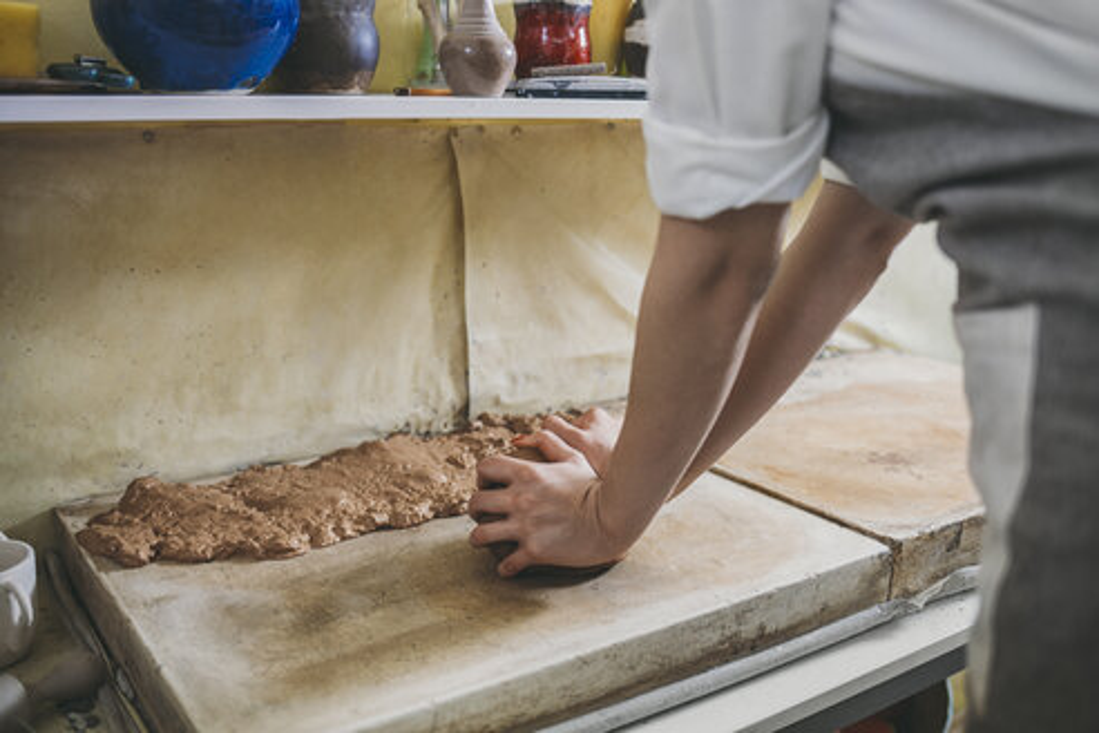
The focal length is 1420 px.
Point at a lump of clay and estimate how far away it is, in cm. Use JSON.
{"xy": [300, 501], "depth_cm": 118.4}
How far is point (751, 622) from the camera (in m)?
1.039
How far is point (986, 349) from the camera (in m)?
0.683
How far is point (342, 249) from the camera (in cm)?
134.2
